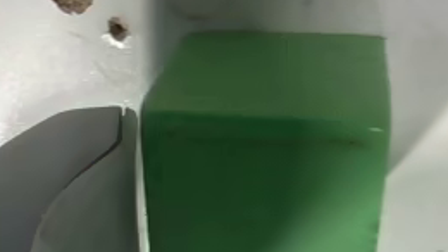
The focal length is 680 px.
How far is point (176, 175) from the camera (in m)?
0.110
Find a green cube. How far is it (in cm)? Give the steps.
Pixel: (266, 170)
Opposite edges: (143, 170), (385, 177)
Size in pixels = sqrt((385 - 143)^2 + (177 - 170)^2) = 242 px
Actual size ≈ 3.7 cm
Distance = focal length * actual size / size in pixels = 680 * 3.7 / 242 = 10.4 cm
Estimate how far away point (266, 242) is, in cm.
11.0
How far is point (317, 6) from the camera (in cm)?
13.0
